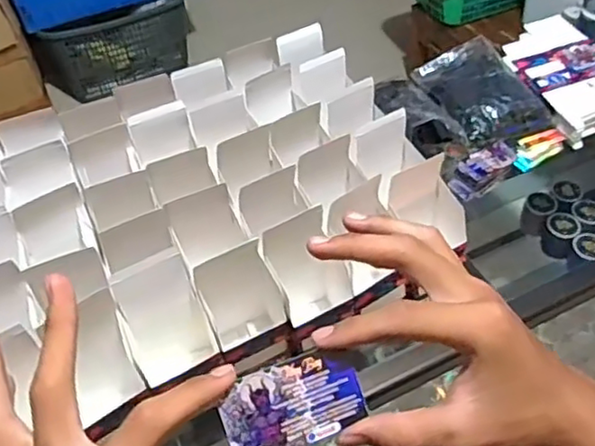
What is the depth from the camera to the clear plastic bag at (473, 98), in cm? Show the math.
Edge pixels: (444, 53), (520, 138)
True span across the view ≈ 16.9 cm
Span in the image = √((520 - 444)² + (138 - 53)²) = 114 px
Focal length ≈ 640 px
Distance from the camera = focal length · true span / span in the image = 640 · 16.9 / 114 = 94.9 cm
